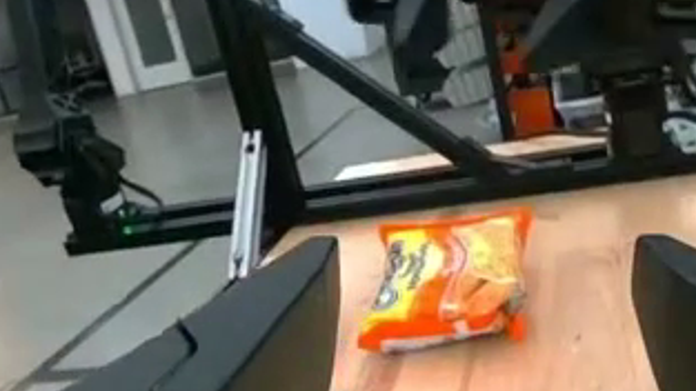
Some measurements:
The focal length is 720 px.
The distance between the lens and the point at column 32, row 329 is 114 in.
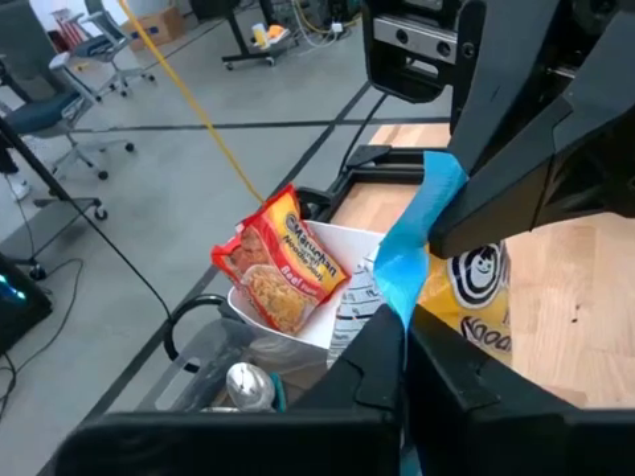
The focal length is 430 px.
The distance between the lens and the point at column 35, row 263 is 100 in.
